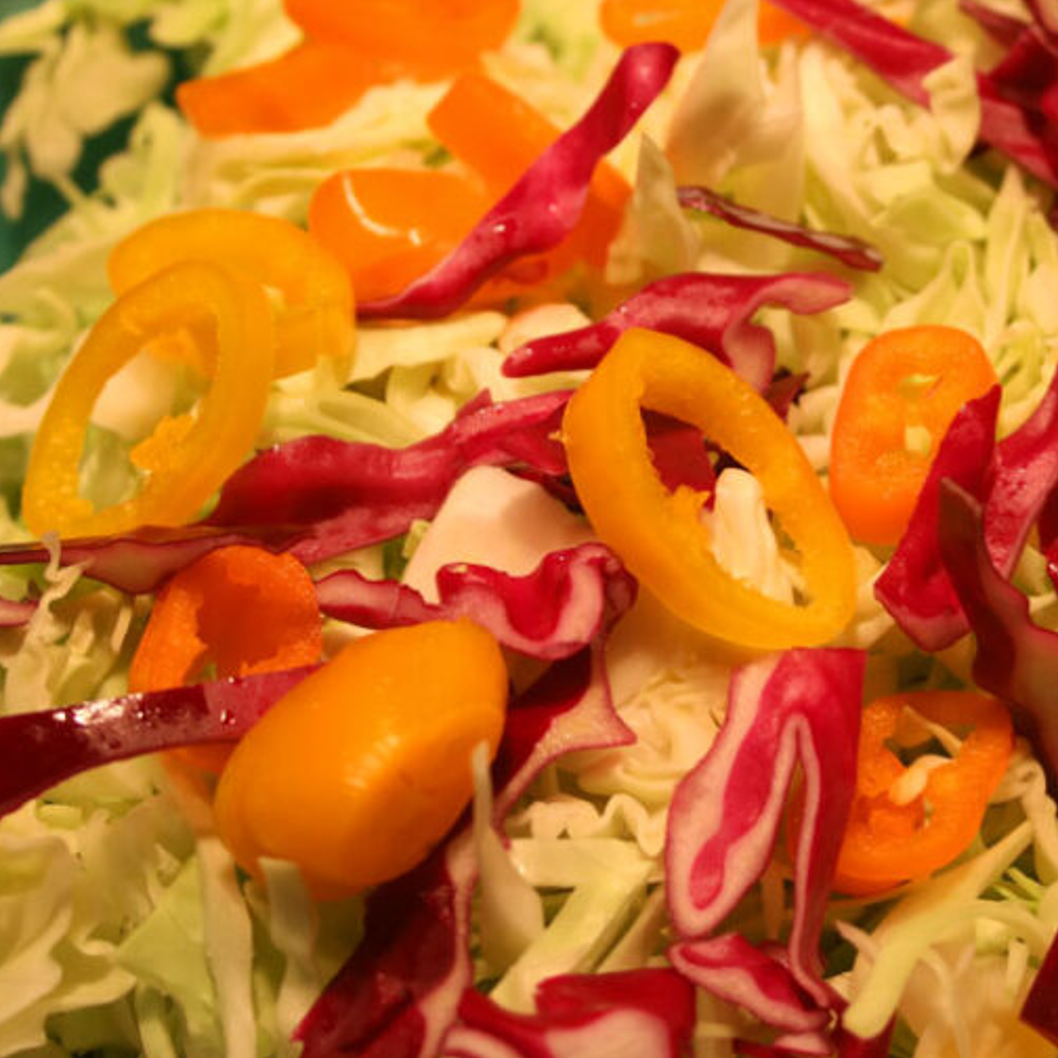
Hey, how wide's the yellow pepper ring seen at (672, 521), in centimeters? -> 2.4 cm
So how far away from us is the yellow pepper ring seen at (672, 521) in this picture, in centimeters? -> 24.6 cm
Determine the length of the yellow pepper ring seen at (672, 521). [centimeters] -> 4.0 cm
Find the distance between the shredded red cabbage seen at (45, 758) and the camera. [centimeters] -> 23.4 cm
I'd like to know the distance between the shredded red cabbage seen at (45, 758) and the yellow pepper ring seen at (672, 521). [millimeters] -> 73 mm
